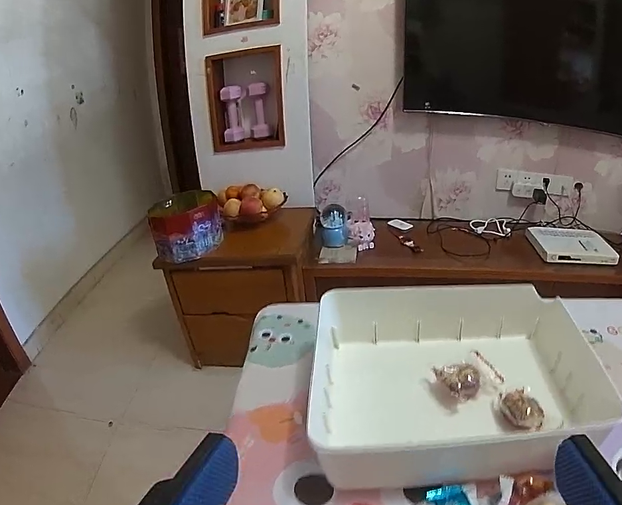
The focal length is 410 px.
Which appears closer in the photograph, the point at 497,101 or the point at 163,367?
the point at 497,101

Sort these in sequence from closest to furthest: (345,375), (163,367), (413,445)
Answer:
1. (413,445)
2. (345,375)
3. (163,367)

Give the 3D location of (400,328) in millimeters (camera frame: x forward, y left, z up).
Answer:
(519, -117, -99)

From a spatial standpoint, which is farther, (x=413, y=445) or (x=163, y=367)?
(x=163, y=367)

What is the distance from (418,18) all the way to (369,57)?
227mm

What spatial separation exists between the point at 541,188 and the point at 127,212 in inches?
95.22

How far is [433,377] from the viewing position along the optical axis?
46.5 centimetres

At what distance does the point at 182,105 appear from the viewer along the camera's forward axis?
267.5 centimetres

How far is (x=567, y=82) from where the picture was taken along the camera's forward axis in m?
1.183

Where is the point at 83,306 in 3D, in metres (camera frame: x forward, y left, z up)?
(1.992, 1.263, -0.233)

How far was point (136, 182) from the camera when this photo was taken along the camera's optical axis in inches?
103.88

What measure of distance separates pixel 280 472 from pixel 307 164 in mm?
1230

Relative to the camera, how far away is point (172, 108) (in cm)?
269.9

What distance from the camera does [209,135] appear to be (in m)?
1.459

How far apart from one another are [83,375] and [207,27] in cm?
142.2

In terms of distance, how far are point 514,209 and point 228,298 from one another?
45.10 inches

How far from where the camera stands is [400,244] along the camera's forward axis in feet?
4.650

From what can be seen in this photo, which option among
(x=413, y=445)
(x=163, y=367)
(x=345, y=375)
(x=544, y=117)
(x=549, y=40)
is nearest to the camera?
(x=413, y=445)

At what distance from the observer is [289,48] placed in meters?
1.282

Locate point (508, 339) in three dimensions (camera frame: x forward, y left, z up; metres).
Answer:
(0.506, -0.271, -0.115)

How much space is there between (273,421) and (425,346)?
0.729 ft

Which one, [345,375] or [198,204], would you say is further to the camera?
[198,204]

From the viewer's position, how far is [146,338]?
1.667 meters
